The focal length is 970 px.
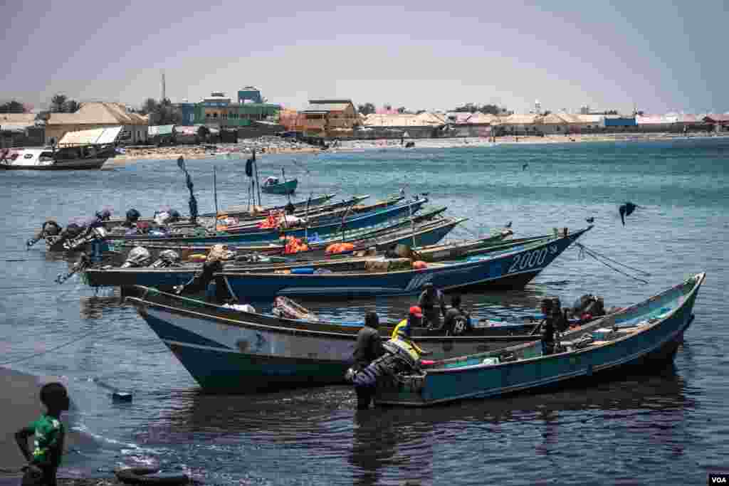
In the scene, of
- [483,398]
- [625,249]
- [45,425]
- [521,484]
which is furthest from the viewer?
[625,249]

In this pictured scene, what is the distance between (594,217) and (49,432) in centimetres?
4884

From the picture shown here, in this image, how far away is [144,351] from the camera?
21438 mm

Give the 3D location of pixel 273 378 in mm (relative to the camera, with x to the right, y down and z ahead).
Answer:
(-1651, 2473, 17703)

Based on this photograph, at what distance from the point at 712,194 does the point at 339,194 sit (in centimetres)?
2723

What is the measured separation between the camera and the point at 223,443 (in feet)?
49.4

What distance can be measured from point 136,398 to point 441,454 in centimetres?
605

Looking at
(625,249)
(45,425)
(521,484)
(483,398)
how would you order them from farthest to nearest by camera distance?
1. (625,249)
2. (483,398)
3. (521,484)
4. (45,425)

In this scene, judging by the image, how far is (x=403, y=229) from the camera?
34375 millimetres

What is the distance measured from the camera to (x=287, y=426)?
15891mm

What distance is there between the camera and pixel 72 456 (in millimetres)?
13977

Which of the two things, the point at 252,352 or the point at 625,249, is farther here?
the point at 625,249

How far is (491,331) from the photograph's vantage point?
61.1 ft

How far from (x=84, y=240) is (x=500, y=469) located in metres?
26.1

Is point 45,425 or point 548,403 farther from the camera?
point 548,403

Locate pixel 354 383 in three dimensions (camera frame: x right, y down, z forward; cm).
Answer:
(-16, 227, 1577)

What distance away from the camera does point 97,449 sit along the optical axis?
14531 millimetres

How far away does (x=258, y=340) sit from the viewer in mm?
17312

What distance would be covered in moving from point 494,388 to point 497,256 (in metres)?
11.0

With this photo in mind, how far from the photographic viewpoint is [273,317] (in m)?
17.5

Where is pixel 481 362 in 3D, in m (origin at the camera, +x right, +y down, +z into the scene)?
(2.09, 2.13, 17.38)

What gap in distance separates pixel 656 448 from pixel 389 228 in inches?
796

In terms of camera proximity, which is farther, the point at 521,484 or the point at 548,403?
the point at 548,403
